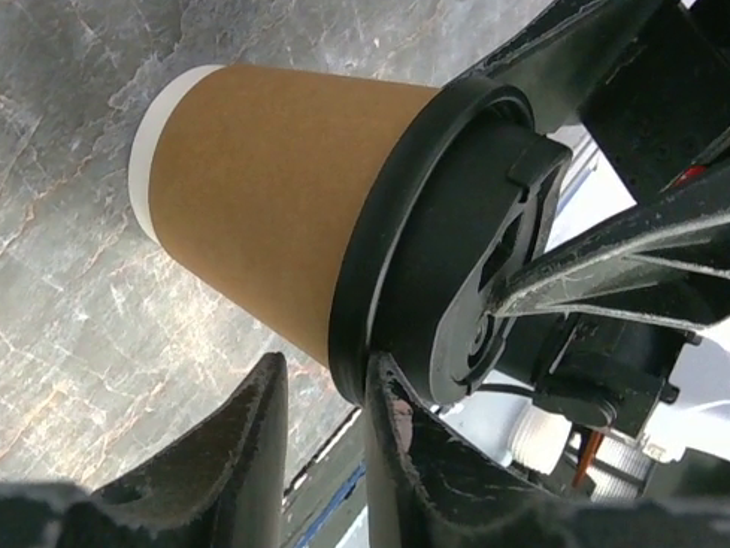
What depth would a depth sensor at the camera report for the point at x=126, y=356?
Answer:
Relative to the camera, the point at x=126, y=356 sits at a depth of 20.9 cm.
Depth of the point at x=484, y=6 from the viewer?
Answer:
The estimated depth of the point at x=484, y=6 from the camera is 34.1 cm.
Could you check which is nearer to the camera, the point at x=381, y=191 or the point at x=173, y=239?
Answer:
Weighing the point at x=381, y=191 against the point at x=173, y=239 for camera distance, the nearer is the point at x=381, y=191.
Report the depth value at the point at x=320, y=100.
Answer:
The camera is separated from the point at x=320, y=100 by 15.6 cm.
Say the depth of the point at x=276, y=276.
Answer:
The range from the camera to the point at x=276, y=276 is 15.0 cm.
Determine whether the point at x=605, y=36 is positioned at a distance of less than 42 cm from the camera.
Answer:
yep
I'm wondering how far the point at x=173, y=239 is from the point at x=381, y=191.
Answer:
In the real scene, the point at x=381, y=191 and the point at x=173, y=239 are separated by 7.3 cm, point to point.
